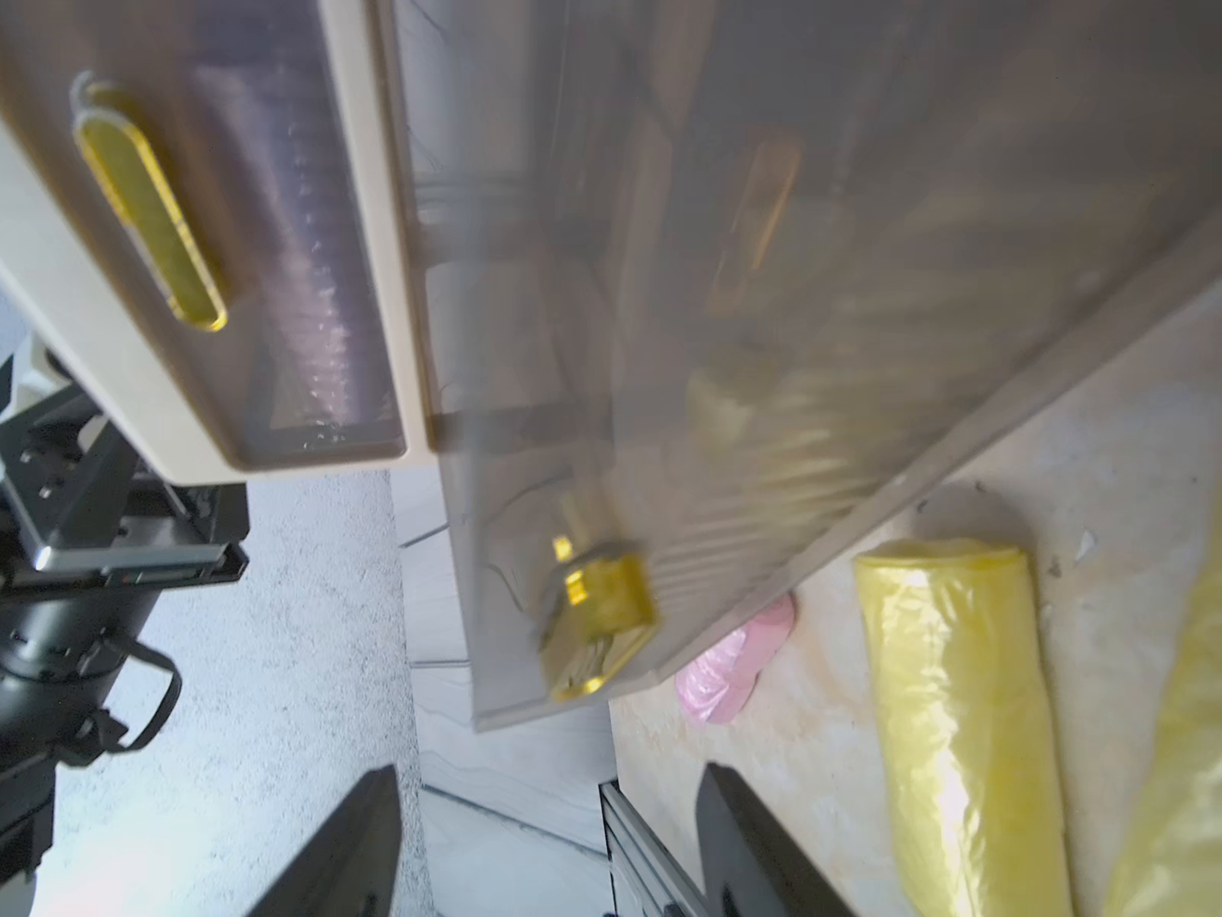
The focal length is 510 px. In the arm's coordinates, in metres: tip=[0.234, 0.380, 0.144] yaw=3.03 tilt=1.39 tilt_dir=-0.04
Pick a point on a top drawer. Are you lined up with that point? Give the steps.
Top drawer: at (146, 213)
Where the gripper would land if lowered vertically: (1120, 676)
Offset right in the picture ≈ -0.095 m
Offset up in the picture ≈ 0.081 m
Picture right, in the arm's axes = (cos(yaw), sin(yaw)) = (cos(3.03), sin(3.03)) = (-0.994, 0.111)
Picture up, in the arm's axes = (-sin(yaw), cos(yaw)) = (-0.111, -0.994)
Move = offset right * picture right + offset up * picture up = -0.095 * (-0.994, 0.111) + 0.081 * (-0.111, -0.994) = (0.085, -0.091) m
Target = tip + move = (0.234, 0.380) + (0.085, -0.091) = (0.319, 0.289) m
Length of the move = sqrt(0.085^2 + (-0.091)^2) = 0.125 m
Lined up (within 0.02 m)? 0.125 >= 0.02, so no
